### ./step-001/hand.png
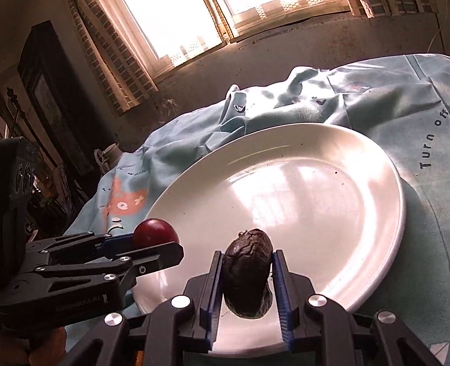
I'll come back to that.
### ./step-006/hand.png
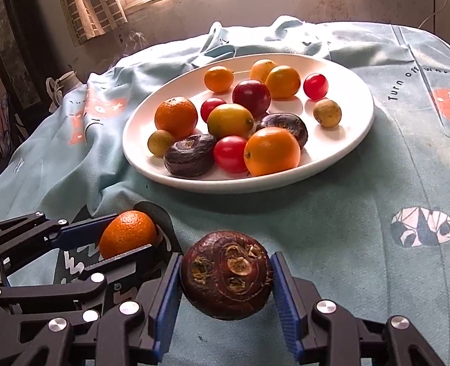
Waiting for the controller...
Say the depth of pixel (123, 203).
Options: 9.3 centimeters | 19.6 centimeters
19.6 centimeters
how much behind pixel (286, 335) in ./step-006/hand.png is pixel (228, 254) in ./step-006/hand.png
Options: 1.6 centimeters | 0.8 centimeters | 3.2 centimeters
3.2 centimeters
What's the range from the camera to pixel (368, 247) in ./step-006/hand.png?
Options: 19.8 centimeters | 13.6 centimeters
13.6 centimeters
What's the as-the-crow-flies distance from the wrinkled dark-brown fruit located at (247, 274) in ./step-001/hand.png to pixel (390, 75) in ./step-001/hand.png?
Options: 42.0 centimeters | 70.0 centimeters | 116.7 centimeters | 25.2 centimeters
42.0 centimeters
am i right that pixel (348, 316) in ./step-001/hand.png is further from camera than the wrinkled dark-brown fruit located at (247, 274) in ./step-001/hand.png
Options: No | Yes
No
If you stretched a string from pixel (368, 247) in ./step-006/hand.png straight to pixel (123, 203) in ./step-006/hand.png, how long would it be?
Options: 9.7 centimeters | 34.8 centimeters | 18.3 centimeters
18.3 centimeters
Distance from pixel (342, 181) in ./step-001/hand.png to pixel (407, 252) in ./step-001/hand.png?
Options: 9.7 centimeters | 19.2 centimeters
9.7 centimeters
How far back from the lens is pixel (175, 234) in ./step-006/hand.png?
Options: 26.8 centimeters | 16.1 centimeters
16.1 centimeters
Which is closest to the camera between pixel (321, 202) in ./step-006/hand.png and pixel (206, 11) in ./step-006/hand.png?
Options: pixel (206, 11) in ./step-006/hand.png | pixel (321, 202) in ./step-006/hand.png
pixel (321, 202) in ./step-006/hand.png
